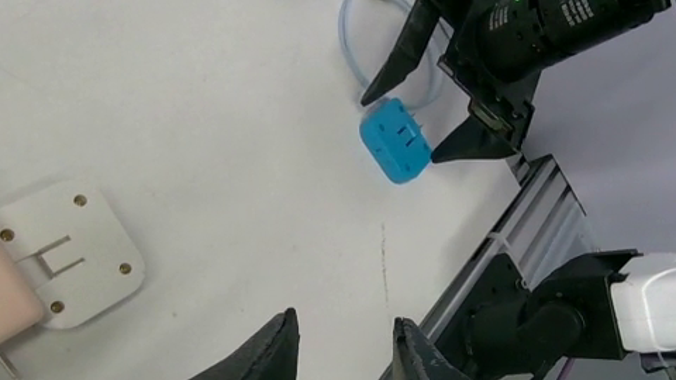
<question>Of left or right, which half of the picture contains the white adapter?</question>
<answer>left</answer>
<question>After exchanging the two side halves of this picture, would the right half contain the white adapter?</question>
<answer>yes</answer>
